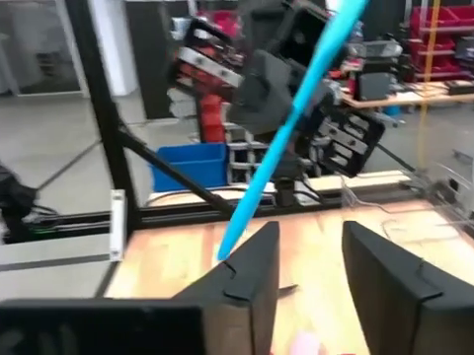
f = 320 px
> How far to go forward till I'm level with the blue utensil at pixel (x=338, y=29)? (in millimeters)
Something like 111 millimeters.
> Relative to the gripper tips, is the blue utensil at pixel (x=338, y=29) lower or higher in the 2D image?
In the 2D image, the blue utensil at pixel (x=338, y=29) appears higher than the gripper tips.
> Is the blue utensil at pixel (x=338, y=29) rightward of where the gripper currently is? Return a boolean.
true
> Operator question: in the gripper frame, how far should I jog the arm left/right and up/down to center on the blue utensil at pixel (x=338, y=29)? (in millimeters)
You'd move 24 millimeters to the right and 73 millimeters up.
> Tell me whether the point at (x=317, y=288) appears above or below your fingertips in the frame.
The point at (x=317, y=288) appears below the fingertips in the frame.
